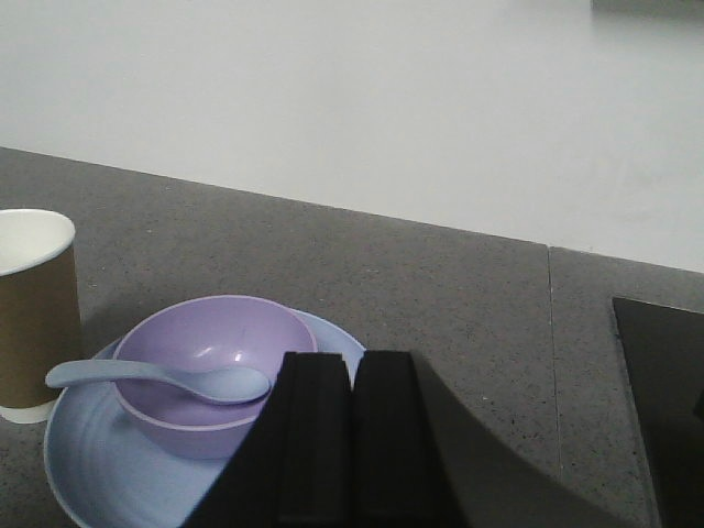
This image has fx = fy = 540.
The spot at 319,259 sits 23.7 inches from the camera.
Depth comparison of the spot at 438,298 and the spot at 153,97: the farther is the spot at 153,97.
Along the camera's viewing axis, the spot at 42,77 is 30.4 inches out.
